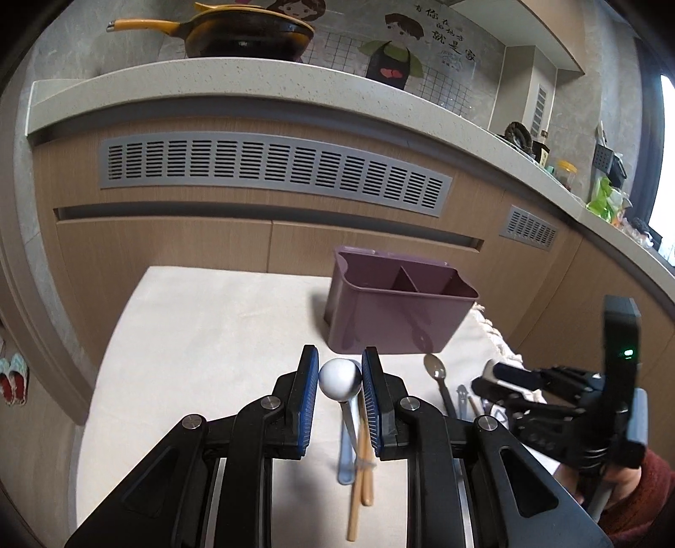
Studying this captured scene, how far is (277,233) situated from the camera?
0.395 meters

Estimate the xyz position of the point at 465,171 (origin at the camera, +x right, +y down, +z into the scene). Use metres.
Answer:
(0.230, -0.207, 0.398)

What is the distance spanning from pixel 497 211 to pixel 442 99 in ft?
2.200

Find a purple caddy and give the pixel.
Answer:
(396, 312)

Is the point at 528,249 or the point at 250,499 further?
the point at 528,249

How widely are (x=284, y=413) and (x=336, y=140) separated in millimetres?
355

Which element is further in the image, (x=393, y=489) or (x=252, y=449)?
(x=393, y=489)

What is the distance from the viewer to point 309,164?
34.2 centimetres

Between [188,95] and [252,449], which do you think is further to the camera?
[188,95]

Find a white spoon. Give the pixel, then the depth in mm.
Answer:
(339, 378), 119 mm

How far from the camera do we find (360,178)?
37.2 cm

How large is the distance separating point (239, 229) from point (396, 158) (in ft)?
0.875

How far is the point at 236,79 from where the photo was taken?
225 mm

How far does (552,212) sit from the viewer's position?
1.672 feet

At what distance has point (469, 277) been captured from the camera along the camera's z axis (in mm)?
558

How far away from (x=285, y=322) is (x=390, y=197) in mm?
255

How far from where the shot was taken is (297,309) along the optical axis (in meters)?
0.371

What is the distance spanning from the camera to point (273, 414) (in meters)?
0.071

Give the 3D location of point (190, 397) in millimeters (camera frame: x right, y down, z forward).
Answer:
(-150, 114, 214)
